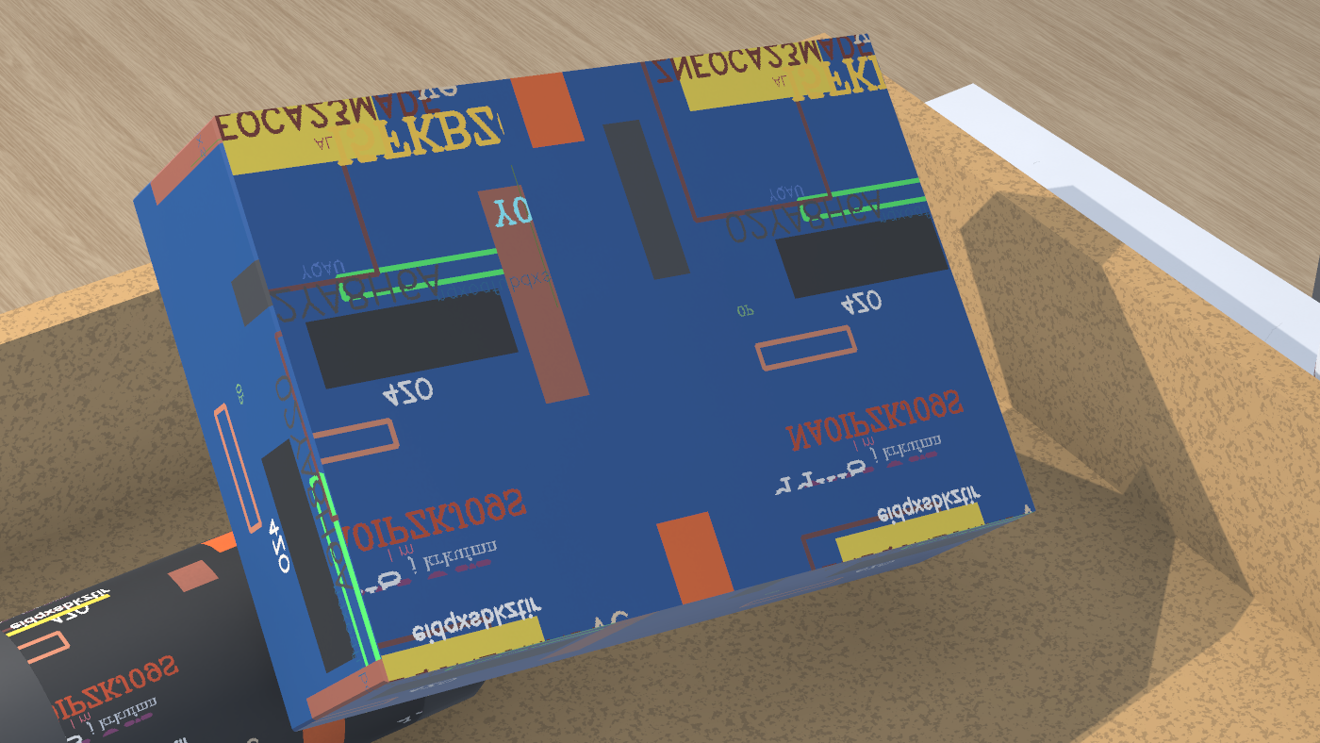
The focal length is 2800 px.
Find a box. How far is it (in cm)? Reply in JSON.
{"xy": [569, 361], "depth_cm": 70.3}
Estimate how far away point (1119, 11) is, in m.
2.965
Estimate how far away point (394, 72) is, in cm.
284.7
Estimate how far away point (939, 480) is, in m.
0.752
